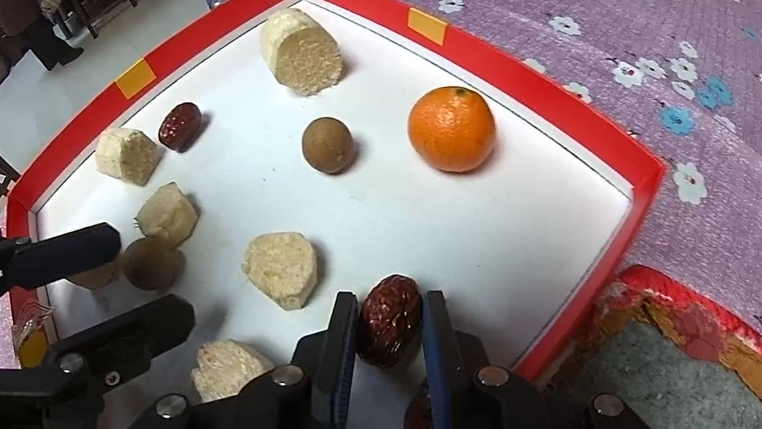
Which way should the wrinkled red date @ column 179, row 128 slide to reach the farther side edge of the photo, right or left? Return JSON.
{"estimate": "right"}
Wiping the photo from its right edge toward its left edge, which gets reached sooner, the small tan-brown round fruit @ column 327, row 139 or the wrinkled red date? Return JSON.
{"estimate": "the small tan-brown round fruit"}
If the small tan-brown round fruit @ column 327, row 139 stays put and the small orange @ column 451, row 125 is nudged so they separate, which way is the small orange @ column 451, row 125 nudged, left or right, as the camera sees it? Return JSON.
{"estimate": "right"}
